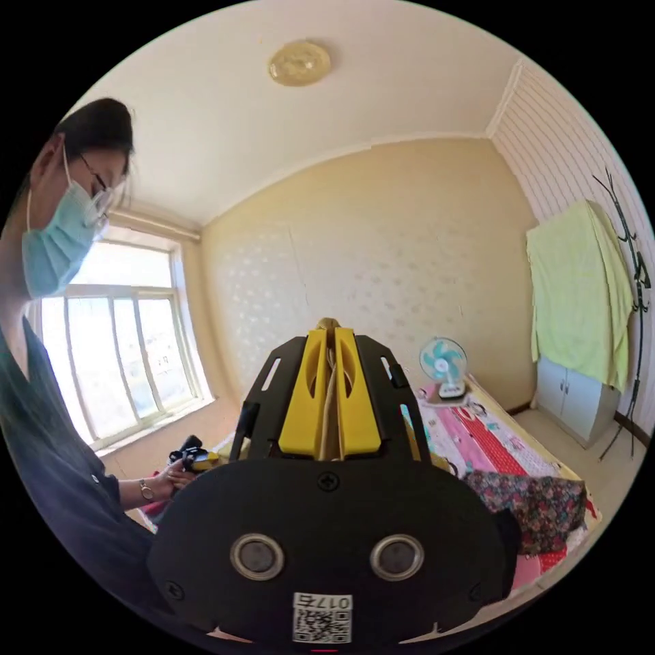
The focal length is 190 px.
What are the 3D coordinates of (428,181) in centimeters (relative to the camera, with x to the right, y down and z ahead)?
(88.6, -136.5, 123.2)

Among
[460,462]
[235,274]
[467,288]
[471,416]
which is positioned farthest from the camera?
[235,274]

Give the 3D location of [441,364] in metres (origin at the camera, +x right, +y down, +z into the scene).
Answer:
(0.773, 0.193, 1.173)

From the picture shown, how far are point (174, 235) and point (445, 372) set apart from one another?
3188mm

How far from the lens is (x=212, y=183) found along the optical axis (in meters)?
1.429

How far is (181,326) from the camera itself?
1888 millimetres

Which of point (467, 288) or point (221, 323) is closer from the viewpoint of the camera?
point (467, 288)

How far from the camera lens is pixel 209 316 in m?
2.076

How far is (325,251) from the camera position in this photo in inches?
62.54

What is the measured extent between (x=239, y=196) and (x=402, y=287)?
6.794ft

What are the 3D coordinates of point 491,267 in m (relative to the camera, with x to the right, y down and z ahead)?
(1.346, -0.571, 1.184)

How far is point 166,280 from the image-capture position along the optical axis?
1831mm

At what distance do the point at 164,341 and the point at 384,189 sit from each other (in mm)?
2758

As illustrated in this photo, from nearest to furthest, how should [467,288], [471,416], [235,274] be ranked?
[471,416] → [467,288] → [235,274]

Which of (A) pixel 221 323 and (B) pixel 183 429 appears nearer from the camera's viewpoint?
(B) pixel 183 429

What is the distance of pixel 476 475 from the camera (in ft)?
1.721

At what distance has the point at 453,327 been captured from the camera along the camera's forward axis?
135.1 centimetres

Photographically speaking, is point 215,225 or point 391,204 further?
point 215,225

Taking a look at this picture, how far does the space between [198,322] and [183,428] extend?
118.6cm

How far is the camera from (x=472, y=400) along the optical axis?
40.54 inches

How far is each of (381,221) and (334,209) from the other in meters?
0.443

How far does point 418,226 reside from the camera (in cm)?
133.5

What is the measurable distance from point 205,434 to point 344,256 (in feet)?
7.119
